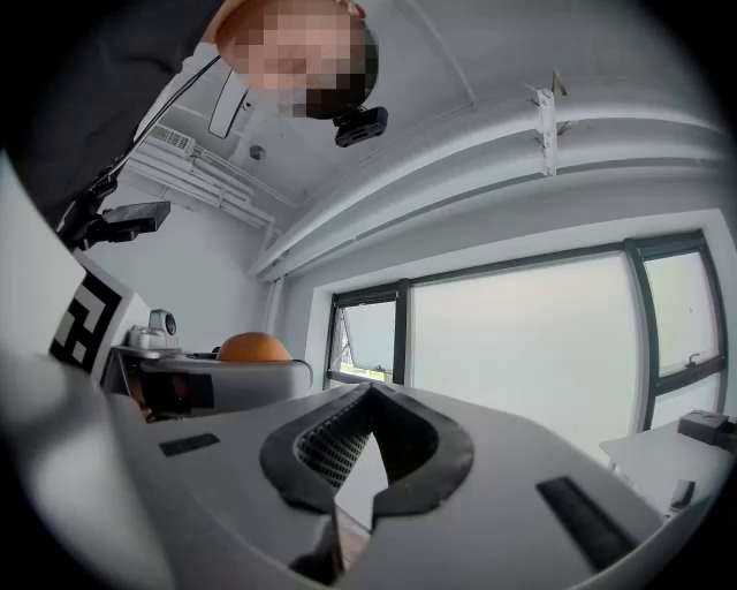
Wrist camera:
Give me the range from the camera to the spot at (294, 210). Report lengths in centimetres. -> Approx. 243.6 cm.
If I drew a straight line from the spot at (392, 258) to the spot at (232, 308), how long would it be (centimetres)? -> Approx. 205.5 cm.
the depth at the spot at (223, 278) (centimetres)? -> Approx. 181.2 cm.
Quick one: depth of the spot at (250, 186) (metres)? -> Approx. 1.921 m.
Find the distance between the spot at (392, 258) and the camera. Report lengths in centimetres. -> Approx. 117.2 cm.
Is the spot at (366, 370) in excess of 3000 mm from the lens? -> No.
